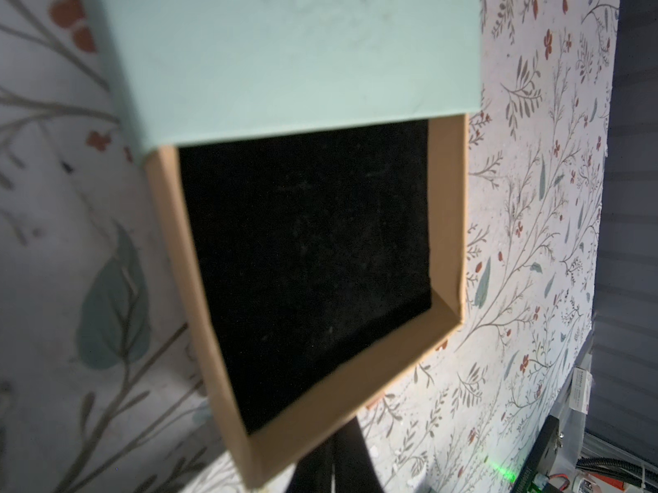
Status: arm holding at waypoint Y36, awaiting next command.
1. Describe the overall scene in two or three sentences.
A partly open box with a pale mint-green cover and a tan inner tray lined in black sits on a white surface printed with flowers, leaves and branches. Dark gripper parts show at the bottom edge. At the right there is a grey ridged surface, with some cables and equipment and a small green glow in the lower corner.
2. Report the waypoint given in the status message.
Y36
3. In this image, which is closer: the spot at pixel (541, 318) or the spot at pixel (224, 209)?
the spot at pixel (224, 209)
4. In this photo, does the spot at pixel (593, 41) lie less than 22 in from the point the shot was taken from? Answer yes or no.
yes
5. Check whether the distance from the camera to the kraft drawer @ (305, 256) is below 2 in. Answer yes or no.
no
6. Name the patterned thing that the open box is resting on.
A white floral-print surface
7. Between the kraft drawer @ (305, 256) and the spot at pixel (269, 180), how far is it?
0.9 in
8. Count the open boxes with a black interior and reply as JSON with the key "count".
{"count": 1}
